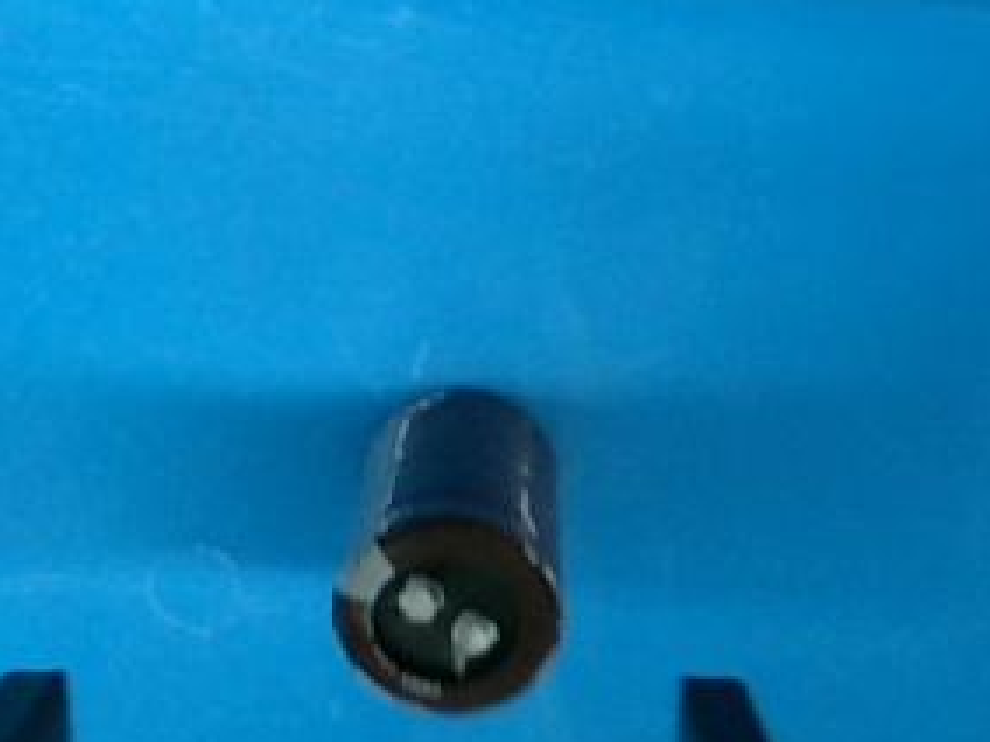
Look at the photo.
What's the minimum gripper opening that fits around the capacitor?
=> 2.6 cm
The capacitor is how far from the camera?
=> 17.1 cm
